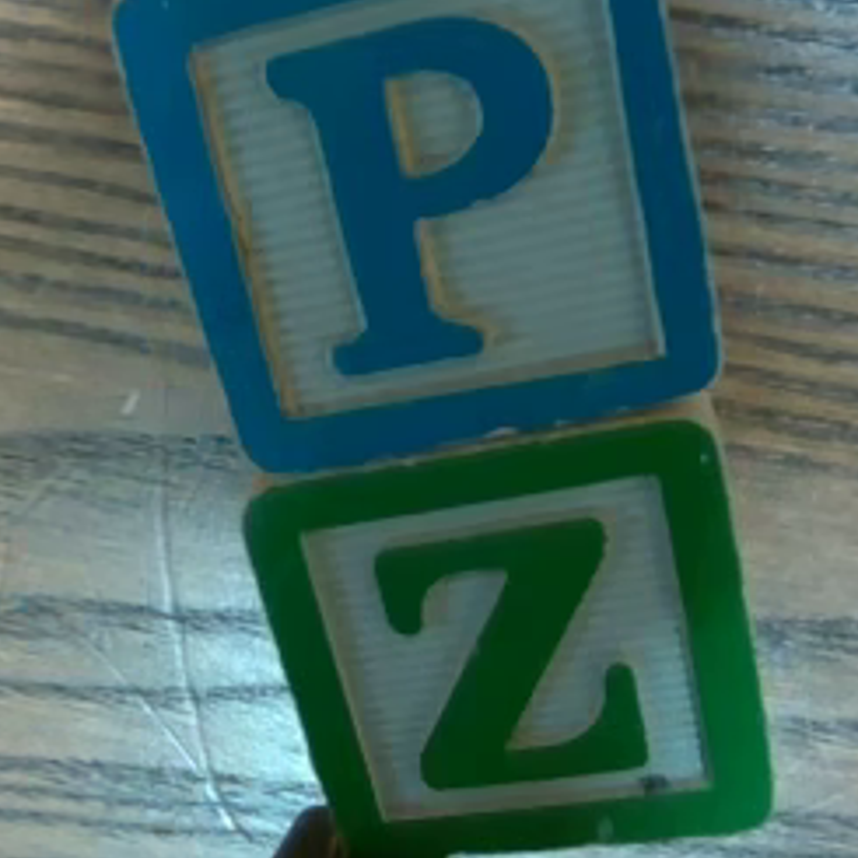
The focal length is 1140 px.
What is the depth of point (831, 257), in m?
0.090
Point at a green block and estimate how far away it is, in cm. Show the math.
Location: (499, 583)
Endpoints: (295, 693), (744, 616)
Span in the image = sqrt((744 - 295)**2 + (693 - 616)**2) = 456 px
Real span ~ 3.0 cm
Depth = focal length * real span / span in the image = 1140 * 3.0 / 456 = 7.5 cm
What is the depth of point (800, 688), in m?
0.104
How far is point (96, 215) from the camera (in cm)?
10.0
